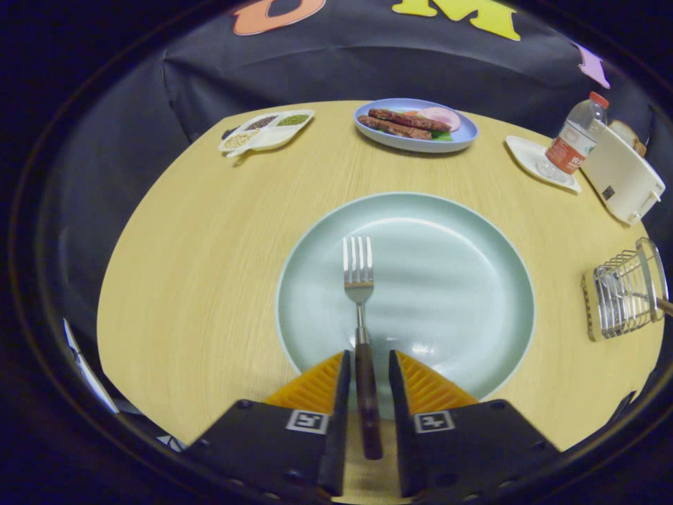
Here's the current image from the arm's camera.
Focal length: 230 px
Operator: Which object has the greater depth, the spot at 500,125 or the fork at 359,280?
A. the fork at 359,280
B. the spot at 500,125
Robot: B.
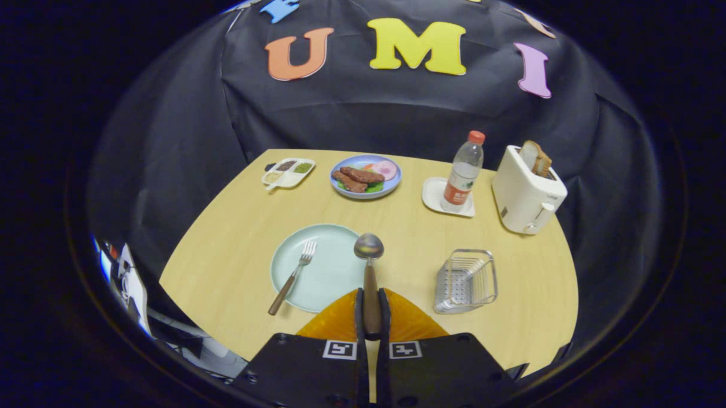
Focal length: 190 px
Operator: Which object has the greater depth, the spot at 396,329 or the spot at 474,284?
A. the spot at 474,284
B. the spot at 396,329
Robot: A.
